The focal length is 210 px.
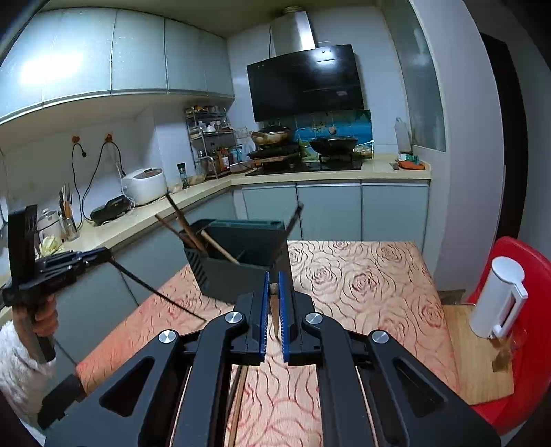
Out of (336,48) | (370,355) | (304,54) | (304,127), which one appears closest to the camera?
(370,355)

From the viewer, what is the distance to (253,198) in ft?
4.356

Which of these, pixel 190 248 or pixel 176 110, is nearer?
pixel 190 248

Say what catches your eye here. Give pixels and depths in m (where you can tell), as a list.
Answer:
- white kettle (499, 299)
- rice cooker (144, 185): 1.063 m
- dark chopstick (157, 292)

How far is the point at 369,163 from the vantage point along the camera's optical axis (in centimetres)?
123.1

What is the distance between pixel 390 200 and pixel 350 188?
0.228 meters

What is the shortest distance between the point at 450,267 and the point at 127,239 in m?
1.417

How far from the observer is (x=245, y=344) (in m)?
0.069

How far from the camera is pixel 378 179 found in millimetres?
975

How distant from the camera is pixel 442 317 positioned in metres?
0.263

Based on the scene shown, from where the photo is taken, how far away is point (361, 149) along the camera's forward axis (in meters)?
1.423

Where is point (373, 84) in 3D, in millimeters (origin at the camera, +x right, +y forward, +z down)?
(725, 1168, -1032)

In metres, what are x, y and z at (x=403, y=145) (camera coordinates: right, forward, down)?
(0.894, 1.189, -0.553)

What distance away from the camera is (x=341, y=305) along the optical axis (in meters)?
0.368

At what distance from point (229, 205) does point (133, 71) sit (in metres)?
1.077

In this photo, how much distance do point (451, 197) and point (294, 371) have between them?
32.76 inches

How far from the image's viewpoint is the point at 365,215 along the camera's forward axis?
1.079 meters

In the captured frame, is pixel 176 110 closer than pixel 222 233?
No
